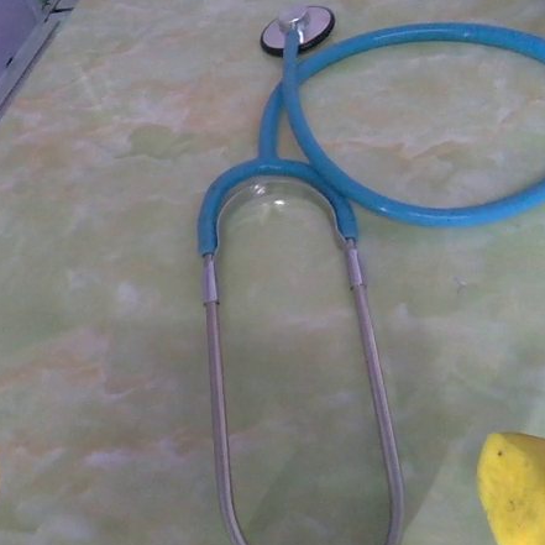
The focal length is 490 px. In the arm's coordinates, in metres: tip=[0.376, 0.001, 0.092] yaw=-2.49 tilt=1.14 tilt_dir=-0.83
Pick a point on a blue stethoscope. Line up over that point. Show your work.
Blue stethoscope: pixel (439, 215)
Where the gripper would land: (278, 504)
Gap right in the image: about 0.071 m
Gap up in the image: about 0.105 m
Image right, in the arm's axes = (cos(yaw), sin(yaw)) = (cos(-2.49), sin(-2.49)) = (-0.795, -0.606)
Image up, in the arm's axes = (-sin(yaw), cos(yaw)) = (0.606, -0.795)
Move = gap right * image right + gap up * image up = 0.071 * (-0.795, -0.606) + 0.105 * (0.606, -0.795) = (0.007, -0.127) m
Goal = tip + move = (0.376, 0.001) + (0.007, -0.127) = (0.383, -0.126) m
Length of the move = sqrt(0.007^2 + (-0.127)^2) = 0.127 m
Lined up before the move (within 0.02 m)? 0.127 >= 0.02, so no
